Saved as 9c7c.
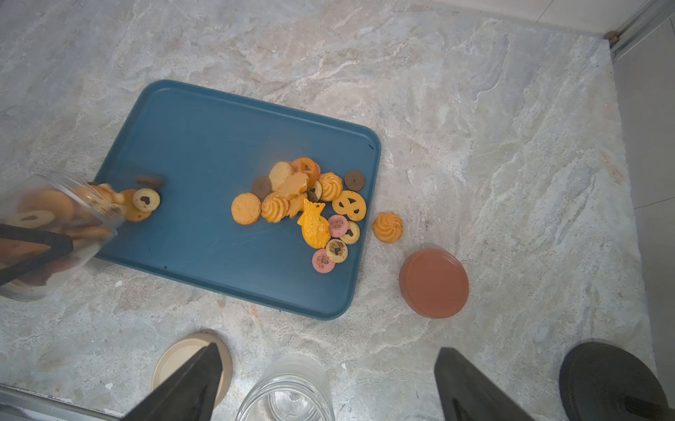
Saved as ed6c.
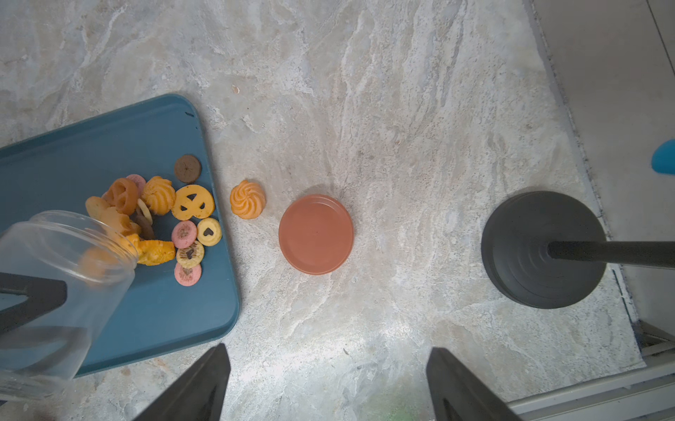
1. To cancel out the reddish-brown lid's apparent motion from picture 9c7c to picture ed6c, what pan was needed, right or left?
left
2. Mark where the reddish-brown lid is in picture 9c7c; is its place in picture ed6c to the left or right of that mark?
left
